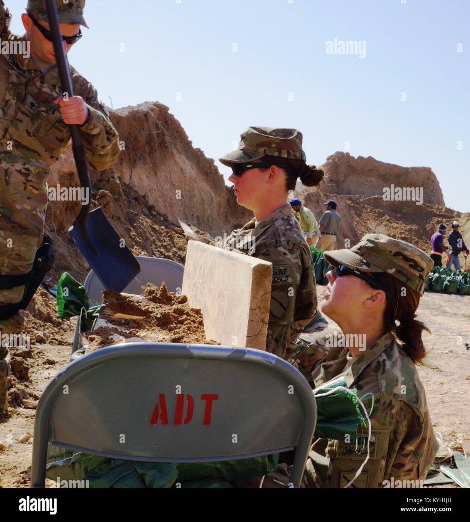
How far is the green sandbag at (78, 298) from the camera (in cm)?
293.0
